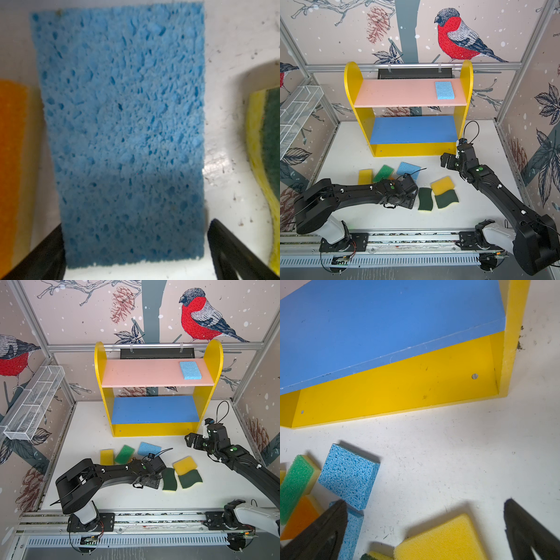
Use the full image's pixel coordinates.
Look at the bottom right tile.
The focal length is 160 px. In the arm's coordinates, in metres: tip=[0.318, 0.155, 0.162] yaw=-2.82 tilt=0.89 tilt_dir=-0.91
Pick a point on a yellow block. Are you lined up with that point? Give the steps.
Yellow block: at (444, 539)
Spot straight below the gripper: (464, 490)
Offset right in the image ≈ -0.024 m
Offset up in the image ≈ -0.051 m
Image right, in the arm's axes = (cos(yaw), sin(yaw)) = (cos(-2.82), sin(-2.82)) = (-0.949, -0.316)
Image up, in the arm's axes = (-sin(yaw), cos(yaw)) = (0.316, -0.949)
Move = offset right * image right + offset up * image up = -0.024 * (-0.949, -0.316) + (-0.051) * (0.316, -0.949) = (0.007, 0.056) m
New position = tip + move = (0.318, 0.155) + (0.007, 0.056) = (0.325, 0.211) m
Length of the move = sqrt(0.007^2 + 0.056^2) = 0.056 m
Lined up (within 0.02 m)? 0.056 >= 0.02, so no
